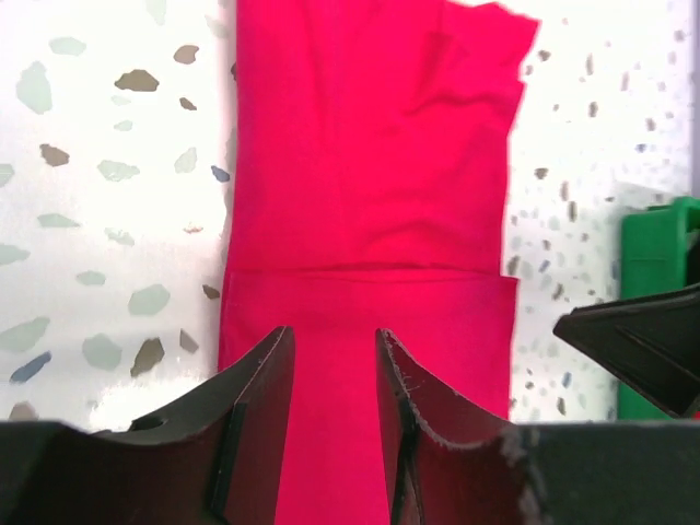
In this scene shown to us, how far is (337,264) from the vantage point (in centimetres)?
25.7

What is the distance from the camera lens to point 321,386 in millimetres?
251

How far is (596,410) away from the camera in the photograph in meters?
0.44

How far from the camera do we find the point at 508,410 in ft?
1.11

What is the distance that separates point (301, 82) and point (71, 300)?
0.16m

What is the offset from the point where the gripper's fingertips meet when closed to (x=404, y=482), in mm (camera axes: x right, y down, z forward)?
(16, 13, -76)

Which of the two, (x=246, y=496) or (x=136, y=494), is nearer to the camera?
(x=136, y=494)

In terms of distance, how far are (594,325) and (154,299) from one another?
245 mm

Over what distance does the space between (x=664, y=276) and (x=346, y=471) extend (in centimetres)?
37.2

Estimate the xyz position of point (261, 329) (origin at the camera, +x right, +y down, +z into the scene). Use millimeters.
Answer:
(-52, 35, 232)

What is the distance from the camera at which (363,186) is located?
268mm

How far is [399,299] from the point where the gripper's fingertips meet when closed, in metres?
0.14

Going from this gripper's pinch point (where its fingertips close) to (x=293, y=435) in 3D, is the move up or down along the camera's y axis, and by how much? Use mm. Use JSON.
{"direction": "down", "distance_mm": 72}

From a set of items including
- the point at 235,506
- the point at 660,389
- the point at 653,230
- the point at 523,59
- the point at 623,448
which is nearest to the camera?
the point at 623,448

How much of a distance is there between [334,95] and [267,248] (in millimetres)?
102

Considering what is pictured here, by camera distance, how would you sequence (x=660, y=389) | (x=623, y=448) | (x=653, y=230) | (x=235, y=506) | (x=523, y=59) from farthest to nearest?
(x=653, y=230) > (x=523, y=59) > (x=660, y=389) > (x=235, y=506) > (x=623, y=448)

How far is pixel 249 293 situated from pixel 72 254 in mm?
83

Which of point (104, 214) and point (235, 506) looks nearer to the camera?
point (235, 506)

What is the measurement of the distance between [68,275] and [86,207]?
1.25 inches

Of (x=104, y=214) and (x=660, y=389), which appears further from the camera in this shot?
(x=660, y=389)

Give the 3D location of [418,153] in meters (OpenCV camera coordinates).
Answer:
(0.042, -0.077, 0.292)

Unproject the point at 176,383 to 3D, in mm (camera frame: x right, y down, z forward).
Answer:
(-92, 60, 216)

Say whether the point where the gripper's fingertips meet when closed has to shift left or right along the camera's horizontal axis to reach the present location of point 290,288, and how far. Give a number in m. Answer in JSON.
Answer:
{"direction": "left", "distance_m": 0.029}

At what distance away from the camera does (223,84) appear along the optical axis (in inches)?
8.92

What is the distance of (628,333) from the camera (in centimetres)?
23.9

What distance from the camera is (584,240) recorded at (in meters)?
0.42

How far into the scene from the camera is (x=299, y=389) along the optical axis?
9.56 inches
